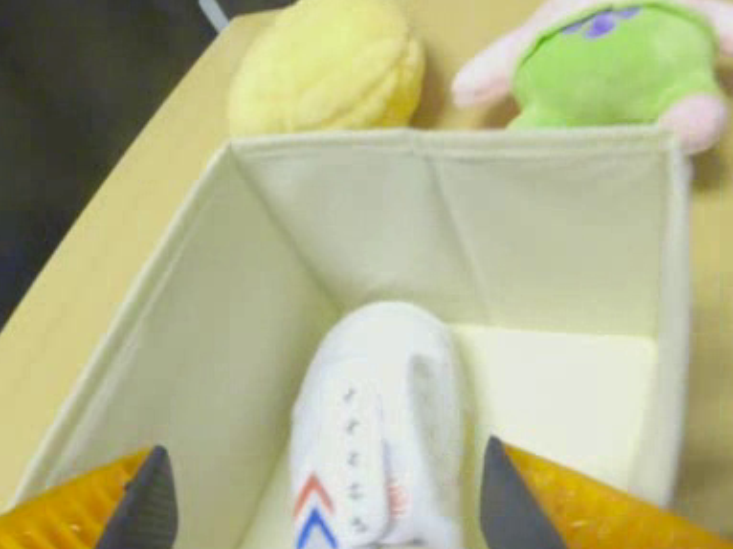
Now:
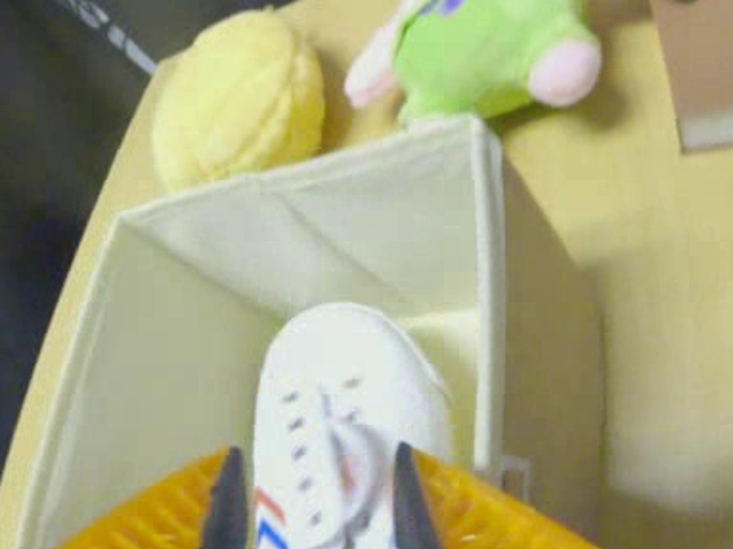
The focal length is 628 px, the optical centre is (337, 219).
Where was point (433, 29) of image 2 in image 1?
[571, 49]
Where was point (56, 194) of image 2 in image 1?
[93, 119]
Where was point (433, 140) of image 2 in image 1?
[622, 143]
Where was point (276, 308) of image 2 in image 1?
[341, 290]
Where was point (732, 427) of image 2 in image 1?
out of view
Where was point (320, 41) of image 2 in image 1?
[424, 35]
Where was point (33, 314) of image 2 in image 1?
[29, 240]
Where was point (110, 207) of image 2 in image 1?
[147, 150]
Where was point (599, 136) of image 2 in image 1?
[691, 194]
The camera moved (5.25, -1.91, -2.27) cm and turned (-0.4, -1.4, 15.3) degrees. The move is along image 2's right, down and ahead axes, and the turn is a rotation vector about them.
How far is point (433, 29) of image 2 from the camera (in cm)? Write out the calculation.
In image 1: (571, 49)
Lens distortion: too large to triangulate
Estimated depth ≈ 35.1 cm
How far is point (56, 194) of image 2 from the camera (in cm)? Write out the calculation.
In image 1: (93, 119)
Lens distortion: too large to triangulate
Estimated depth ≈ 78.3 cm
